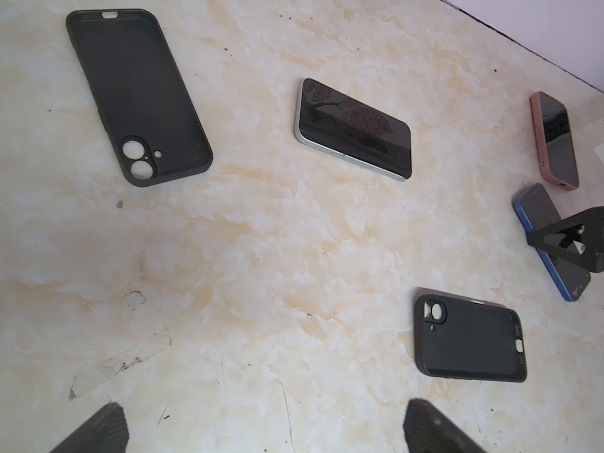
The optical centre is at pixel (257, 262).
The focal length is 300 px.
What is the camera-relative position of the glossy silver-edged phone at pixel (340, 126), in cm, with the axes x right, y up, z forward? (8.0, 12.5, 31.2)
